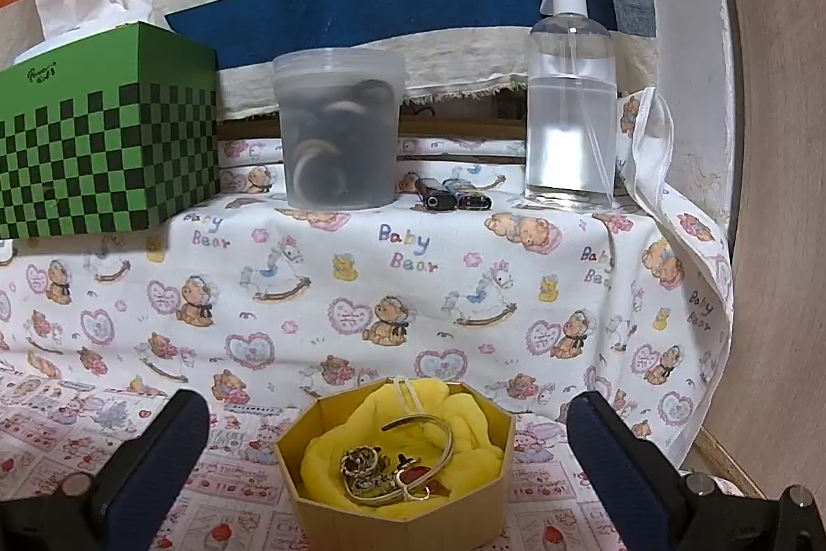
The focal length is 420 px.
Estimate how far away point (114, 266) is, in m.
0.26
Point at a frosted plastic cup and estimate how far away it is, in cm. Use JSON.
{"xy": [341, 99], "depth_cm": 24.7}
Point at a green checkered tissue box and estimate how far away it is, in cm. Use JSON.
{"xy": [99, 133], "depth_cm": 20.9}
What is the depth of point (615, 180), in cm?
28.4
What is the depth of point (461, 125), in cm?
37.9
